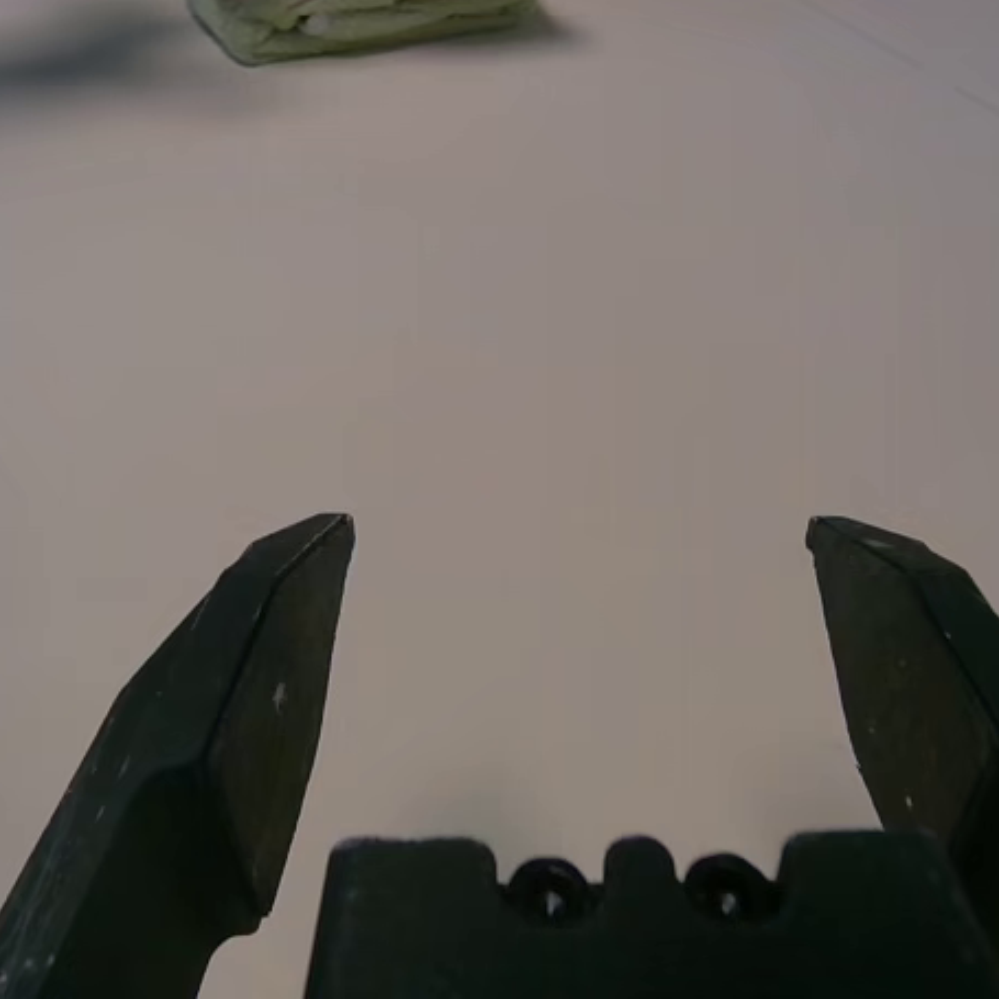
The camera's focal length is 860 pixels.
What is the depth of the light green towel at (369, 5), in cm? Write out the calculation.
Real size: about 18.9 cm
Opposite edges: (189, 5), (534, 5)
Size in the image = 534 - 189 = 345 px
Depth = focal length * real size / size in the image = 860 * 18.9 / 345 = 47.1 cm
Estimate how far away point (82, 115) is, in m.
0.36
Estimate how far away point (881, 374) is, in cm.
29.4
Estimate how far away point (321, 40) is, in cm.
43.7
